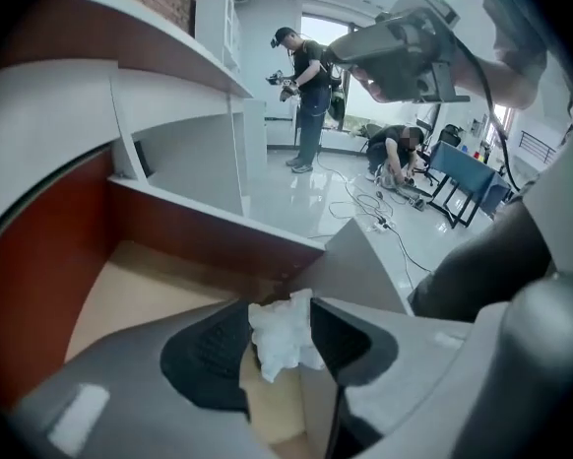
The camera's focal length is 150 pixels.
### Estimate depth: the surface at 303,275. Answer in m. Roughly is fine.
0.21 m.

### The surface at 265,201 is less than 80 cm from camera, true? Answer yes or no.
No.

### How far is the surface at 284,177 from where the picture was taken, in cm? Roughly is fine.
154 cm.

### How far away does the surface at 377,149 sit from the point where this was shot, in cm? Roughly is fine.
151 cm.

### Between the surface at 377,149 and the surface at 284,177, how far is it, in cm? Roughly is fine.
119 cm.

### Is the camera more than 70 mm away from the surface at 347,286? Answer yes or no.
Yes.

